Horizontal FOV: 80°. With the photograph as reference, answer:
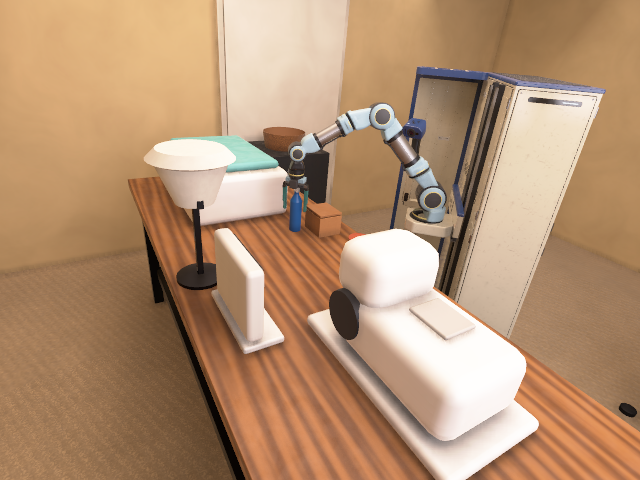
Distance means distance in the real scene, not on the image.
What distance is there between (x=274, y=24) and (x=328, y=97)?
0.690m

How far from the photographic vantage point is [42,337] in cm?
206.3

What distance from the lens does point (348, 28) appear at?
3.052 metres

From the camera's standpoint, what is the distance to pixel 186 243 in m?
1.526

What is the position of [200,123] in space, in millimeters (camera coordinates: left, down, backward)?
(873, -851, -2787)

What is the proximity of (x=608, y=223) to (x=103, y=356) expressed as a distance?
13.120ft

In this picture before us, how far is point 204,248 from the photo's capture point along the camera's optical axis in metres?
1.501

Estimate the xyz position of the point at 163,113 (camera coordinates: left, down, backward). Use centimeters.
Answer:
(108.1, -87.4, -263.4)

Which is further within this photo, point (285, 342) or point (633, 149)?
point (633, 149)

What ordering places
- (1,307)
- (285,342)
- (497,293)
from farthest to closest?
(1,307) > (497,293) > (285,342)

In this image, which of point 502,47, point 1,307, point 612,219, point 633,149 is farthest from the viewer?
point 502,47

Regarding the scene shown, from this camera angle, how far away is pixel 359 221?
3.772 metres

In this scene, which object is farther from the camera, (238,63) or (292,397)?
(238,63)

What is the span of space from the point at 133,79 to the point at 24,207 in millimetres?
1083

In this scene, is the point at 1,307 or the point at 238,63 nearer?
the point at 1,307

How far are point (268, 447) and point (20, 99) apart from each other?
2.509m

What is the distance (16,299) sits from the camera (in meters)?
2.329

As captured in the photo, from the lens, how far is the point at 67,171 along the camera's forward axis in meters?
2.492

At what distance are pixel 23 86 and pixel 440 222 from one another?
2440 millimetres

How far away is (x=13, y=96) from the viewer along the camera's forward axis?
7.217 ft

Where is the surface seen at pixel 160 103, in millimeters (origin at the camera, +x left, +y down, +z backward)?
(1087, -930, -2599)

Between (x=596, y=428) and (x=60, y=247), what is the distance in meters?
3.056

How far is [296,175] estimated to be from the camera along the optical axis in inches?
61.44
